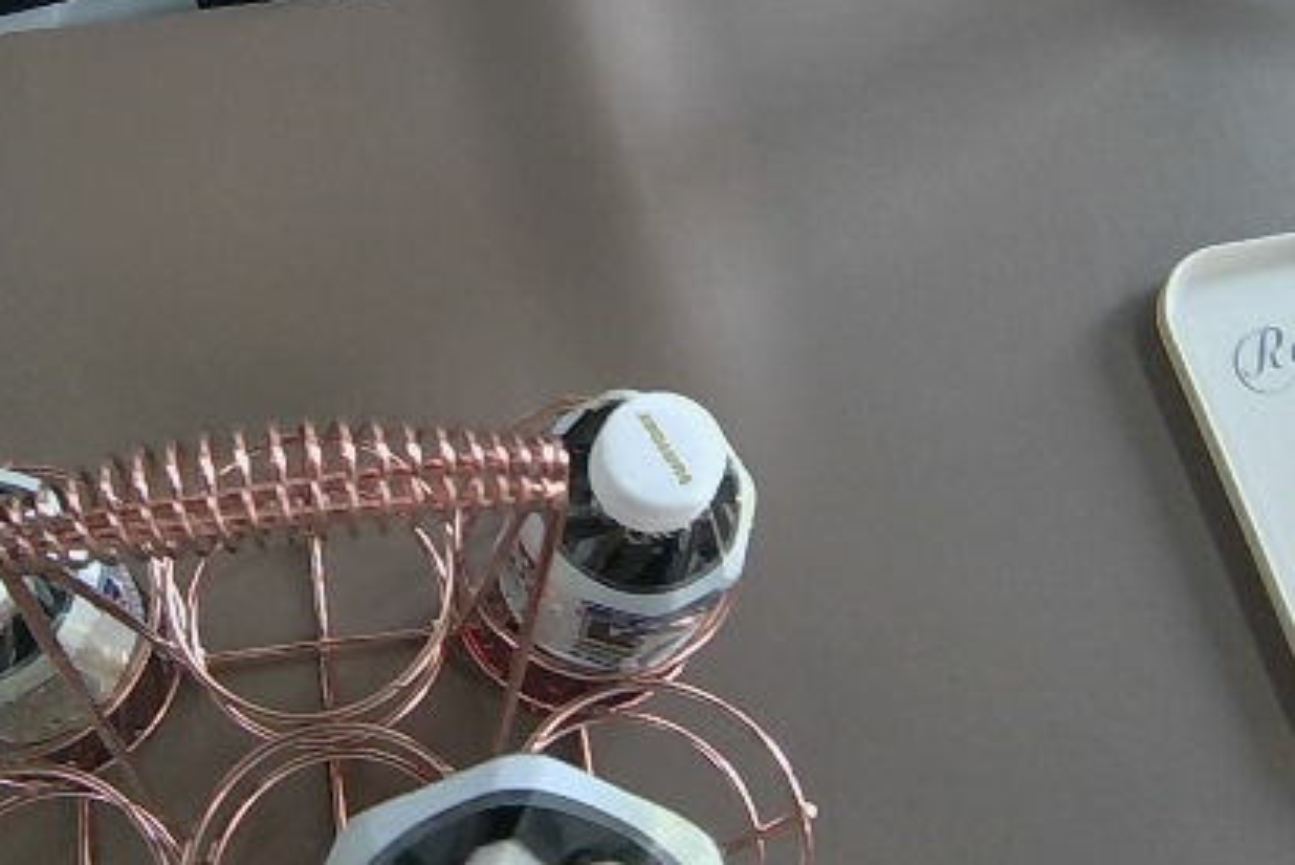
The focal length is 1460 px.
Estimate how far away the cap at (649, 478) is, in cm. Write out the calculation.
True size ≈ 3.3 cm
Edges: (627, 523), (689, 399)
Size in the image = sqrt((689 - 627)^2 + (523 - 399)^2) = 139 px
Depth = focal length * true size / size in the image = 1460 * 3.3 / 139 = 34.7 cm
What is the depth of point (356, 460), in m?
0.232
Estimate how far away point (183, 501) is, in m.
0.228
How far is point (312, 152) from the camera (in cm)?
61.9
